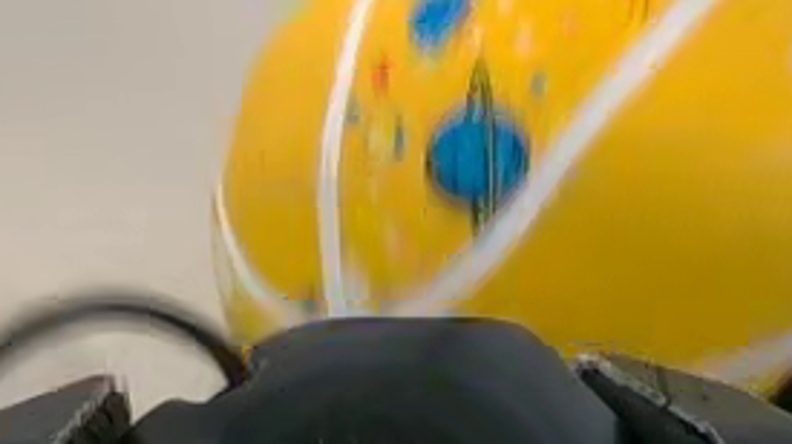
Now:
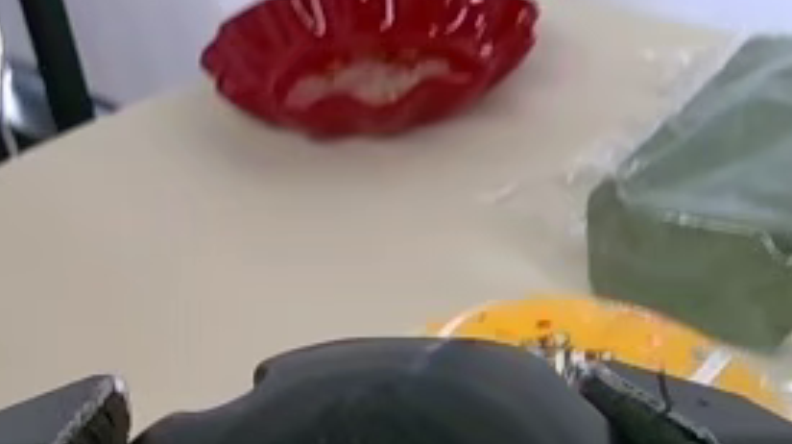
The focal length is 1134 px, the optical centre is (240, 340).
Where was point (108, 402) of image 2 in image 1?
on the gripper
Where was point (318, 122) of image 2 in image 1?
out of view
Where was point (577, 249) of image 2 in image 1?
out of view
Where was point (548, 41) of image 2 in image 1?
out of view
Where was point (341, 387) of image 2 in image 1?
on the gripper
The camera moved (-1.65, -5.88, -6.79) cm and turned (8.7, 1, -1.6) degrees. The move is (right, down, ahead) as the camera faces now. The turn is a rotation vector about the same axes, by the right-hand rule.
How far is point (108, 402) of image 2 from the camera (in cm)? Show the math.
Same point in image 1: it moves with the camera, so can't triangulate
Estimated depth ~ 9.3 cm
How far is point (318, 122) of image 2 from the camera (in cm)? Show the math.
Same point in image 1: out of view, so can't triangulate
Estimated depth ~ 78.4 cm
